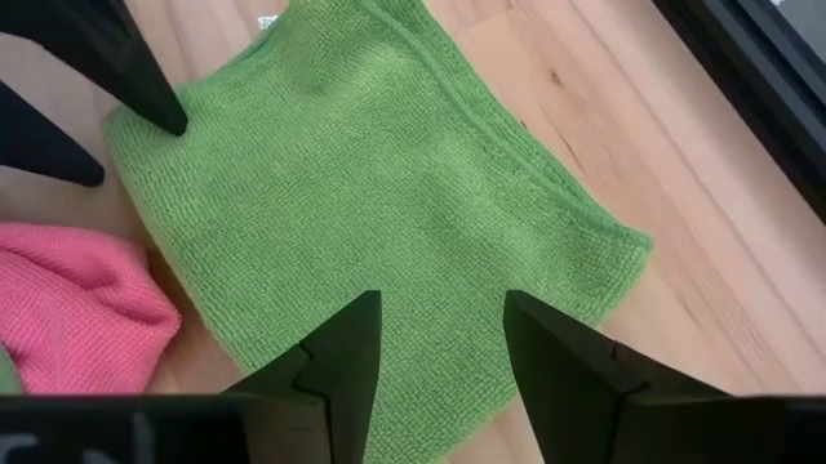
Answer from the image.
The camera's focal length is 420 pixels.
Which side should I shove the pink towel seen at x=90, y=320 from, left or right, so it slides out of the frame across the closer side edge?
right
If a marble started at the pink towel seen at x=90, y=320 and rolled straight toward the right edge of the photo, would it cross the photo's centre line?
yes
